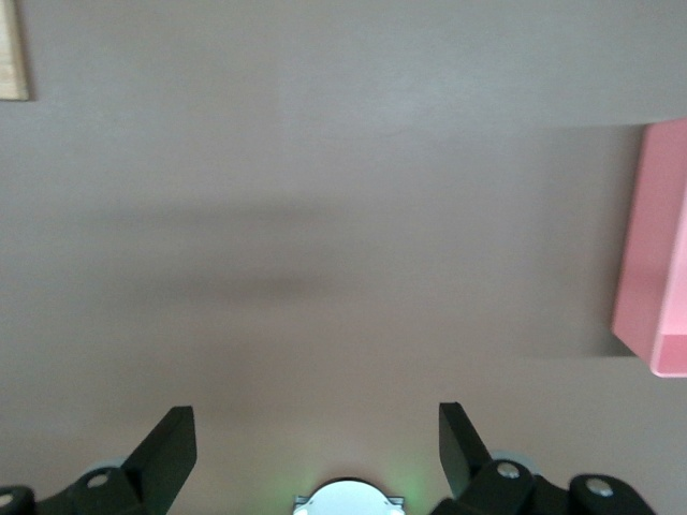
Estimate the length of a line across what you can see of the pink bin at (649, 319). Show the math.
True span ≈ 30.8 cm
Opposite edges: (649, 126), (649, 366)
Span in pixels = 366 - 126 = 240 px
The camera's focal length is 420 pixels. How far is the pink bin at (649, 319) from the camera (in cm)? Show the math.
Distance from the camera = focal length · true span / span in pixels = 420 · 30.8 / 240 = 53.9 cm
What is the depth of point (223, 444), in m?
0.674
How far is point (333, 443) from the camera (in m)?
0.670
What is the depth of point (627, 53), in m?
0.511
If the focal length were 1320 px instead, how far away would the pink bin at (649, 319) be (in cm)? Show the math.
Distance from the camera = focal length · true span / span in pixels = 1320 · 30.8 / 240 = 169.4 cm
